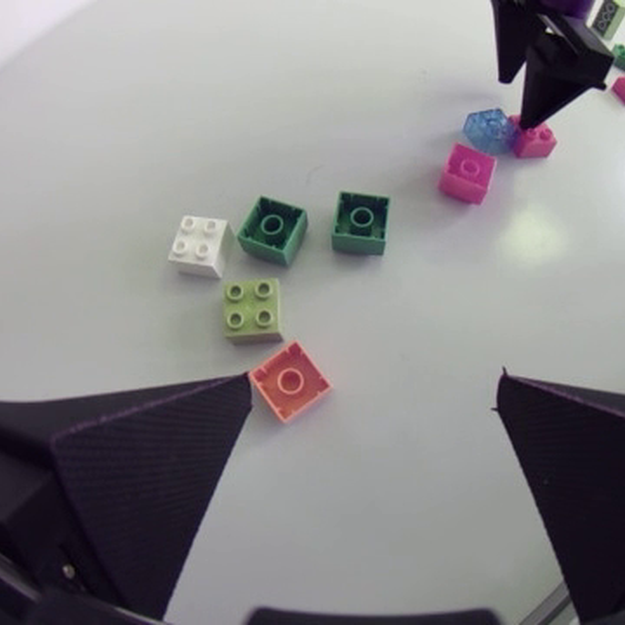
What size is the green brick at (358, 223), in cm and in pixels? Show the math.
True size ≈ 3.1 cm
Edge pixels: (335, 221), (385, 227)
Apparent size = √((385 - 335)² + (227 - 221)²) = 50 px
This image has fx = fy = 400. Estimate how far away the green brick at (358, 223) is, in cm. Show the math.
Depth = focal length · true size / apparent size = 400 · 3.1 / 50 = 24.8 cm
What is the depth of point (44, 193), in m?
0.252
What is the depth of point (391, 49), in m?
0.331
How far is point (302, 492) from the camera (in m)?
0.188
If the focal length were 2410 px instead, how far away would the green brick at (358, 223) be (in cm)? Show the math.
Depth = focal length · true size / apparent size = 2410 · 3.1 / 50 = 149.4 cm
